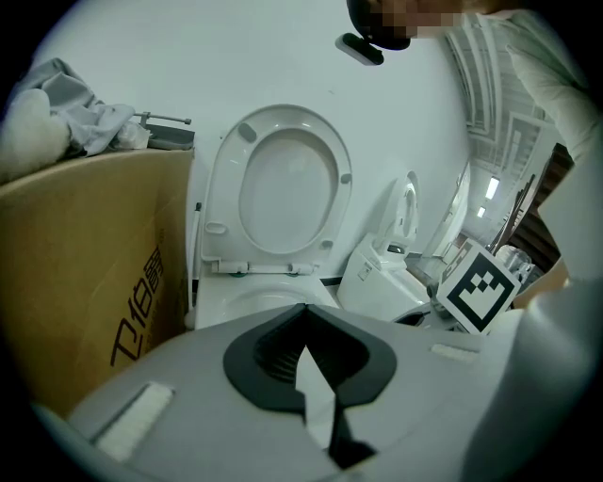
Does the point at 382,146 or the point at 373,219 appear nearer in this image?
the point at 382,146

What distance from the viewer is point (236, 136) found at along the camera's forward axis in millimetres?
211

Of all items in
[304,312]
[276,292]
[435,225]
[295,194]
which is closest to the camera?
[304,312]

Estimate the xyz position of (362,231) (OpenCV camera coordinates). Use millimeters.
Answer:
(384, -49, 892)

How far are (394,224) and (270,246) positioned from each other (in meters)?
0.650

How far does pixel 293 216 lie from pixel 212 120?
1.312ft

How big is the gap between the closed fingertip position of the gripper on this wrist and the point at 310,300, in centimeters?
33.0

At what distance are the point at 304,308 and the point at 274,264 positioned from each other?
0.301 meters

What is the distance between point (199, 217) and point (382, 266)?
0.873 metres

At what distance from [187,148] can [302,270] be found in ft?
1.632

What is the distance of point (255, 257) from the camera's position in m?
0.346

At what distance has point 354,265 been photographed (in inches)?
33.82

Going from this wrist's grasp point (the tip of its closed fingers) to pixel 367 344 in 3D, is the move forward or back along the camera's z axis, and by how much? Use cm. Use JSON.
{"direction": "back", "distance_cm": 5.4}

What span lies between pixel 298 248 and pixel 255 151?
0.256 meters

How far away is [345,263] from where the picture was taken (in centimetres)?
99.6

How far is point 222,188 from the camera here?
239 millimetres

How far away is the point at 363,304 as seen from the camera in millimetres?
771

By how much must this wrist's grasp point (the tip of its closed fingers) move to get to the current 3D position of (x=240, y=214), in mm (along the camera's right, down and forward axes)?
(-141, -106, 175)

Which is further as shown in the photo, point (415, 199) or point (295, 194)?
point (415, 199)

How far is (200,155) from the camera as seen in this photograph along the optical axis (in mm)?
355

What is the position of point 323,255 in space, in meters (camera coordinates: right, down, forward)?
(0.062, 0.053, 0.437)

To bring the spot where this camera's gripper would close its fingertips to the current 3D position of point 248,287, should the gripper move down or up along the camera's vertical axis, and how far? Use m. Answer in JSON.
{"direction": "down", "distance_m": 0.071}

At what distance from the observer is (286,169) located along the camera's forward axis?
296mm

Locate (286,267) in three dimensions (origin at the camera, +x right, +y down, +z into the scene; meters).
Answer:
(-0.049, 0.086, 0.410)

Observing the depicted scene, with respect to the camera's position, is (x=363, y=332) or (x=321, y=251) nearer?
(x=363, y=332)

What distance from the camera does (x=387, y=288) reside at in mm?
644

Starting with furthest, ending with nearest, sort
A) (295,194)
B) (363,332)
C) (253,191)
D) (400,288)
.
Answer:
(400,288) > (295,194) > (253,191) > (363,332)
